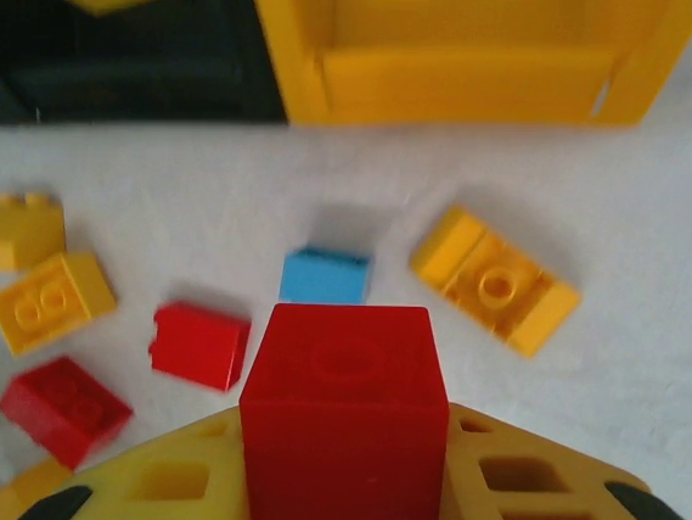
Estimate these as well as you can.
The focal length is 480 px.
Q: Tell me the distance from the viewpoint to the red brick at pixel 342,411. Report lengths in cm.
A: 6.6 centimeters
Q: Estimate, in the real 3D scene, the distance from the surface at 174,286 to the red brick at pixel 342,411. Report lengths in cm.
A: 17.9 centimeters
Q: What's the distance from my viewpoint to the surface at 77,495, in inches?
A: 2.4 inches
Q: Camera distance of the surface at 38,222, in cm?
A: 21.6 centimeters
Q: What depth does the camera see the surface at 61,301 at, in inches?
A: 8.4 inches
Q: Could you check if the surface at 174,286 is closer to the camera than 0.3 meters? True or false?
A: true
